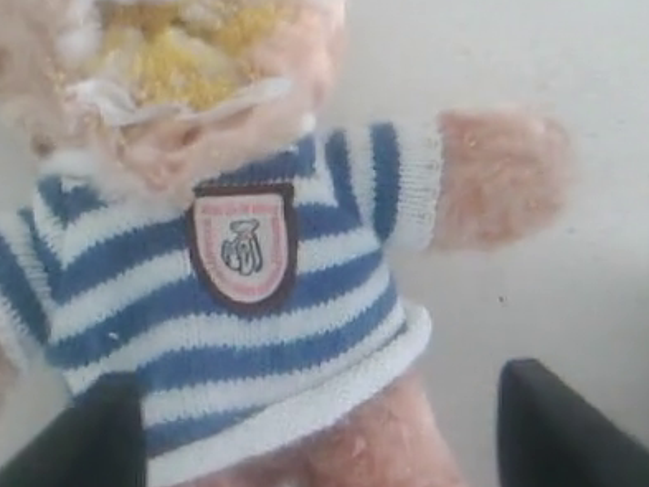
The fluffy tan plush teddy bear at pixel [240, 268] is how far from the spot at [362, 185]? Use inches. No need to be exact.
approx. 2 in

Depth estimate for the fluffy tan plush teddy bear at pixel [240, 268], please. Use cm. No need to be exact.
approx. 23 cm

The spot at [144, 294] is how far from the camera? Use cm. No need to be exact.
approx. 23 cm

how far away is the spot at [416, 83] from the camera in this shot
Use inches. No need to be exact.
approx. 13 in

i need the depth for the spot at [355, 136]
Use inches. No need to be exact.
approx. 11 in

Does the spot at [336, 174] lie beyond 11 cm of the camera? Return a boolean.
true

